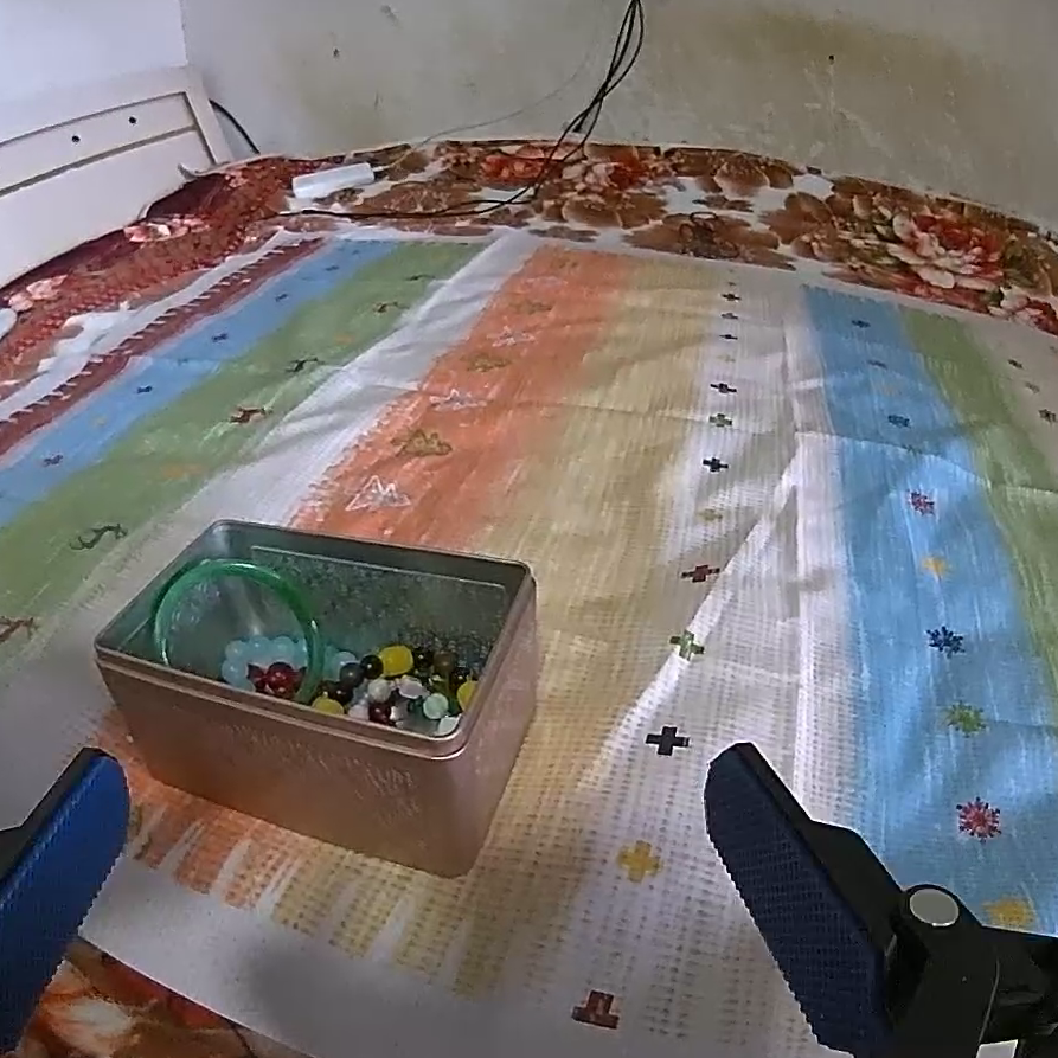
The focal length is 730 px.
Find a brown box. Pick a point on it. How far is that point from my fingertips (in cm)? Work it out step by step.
Where the fingertips would meet: pixel (434, 762), depth ≈ 12.9 cm
Brown box: pixel (388, 793), depth ≈ 21.3 cm
Forward = object depth - fingertip depth = 21.3 - 12.9 = 8.4 cm
Right of the fingertips ≈ -1.3 cm
Down from the fingertips ≈ 3.4 cm
Total distance = sqrt(forward^2 + right^2 + down^2) = sqrt(8.4^2 + (-1.3)^2 + 3.4^2) = 9.2 cm
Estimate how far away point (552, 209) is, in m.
0.95
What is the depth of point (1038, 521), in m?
0.36
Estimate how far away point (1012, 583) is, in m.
0.32
